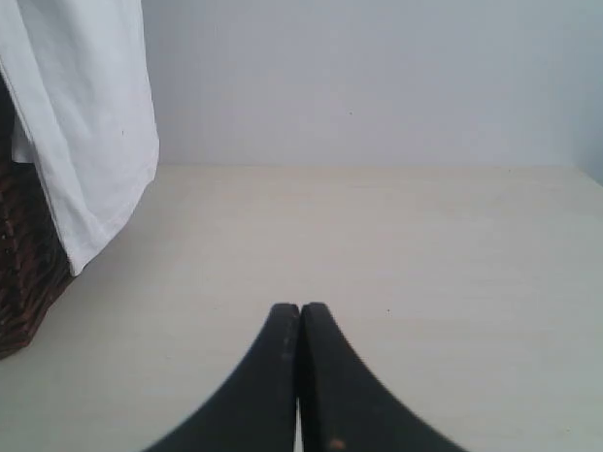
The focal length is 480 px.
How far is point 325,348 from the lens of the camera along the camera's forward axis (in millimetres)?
94

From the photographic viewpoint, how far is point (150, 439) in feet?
1.037

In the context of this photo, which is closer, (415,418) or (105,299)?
(415,418)

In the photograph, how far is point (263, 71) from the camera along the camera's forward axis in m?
0.636

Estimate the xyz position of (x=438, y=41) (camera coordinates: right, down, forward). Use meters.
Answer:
(0.176, -0.238, 0.613)

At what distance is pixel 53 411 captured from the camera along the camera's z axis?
33.1cm

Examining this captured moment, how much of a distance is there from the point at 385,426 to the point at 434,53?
629 millimetres

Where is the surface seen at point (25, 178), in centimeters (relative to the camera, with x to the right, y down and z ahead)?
(-20.2, -3.5, 35.0)

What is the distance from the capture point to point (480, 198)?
24.63 inches

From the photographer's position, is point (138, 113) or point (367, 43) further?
point (367, 43)

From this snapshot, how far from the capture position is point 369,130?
0.681m

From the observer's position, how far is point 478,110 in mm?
664

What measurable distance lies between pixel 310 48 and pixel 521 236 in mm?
348

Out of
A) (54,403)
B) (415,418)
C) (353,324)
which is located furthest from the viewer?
(353,324)

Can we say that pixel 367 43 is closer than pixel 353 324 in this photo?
No

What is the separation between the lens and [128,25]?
0.393m

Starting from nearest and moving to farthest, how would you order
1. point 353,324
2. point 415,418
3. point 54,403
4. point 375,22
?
point 415,418 → point 54,403 → point 353,324 → point 375,22

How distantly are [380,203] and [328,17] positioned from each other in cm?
24.4

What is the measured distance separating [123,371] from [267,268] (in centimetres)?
16.6

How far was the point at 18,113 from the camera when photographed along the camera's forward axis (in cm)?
29.9

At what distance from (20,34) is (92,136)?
87 mm

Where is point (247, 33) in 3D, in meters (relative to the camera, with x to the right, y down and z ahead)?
(-0.070, -0.249, 0.610)

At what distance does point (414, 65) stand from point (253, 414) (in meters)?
0.628
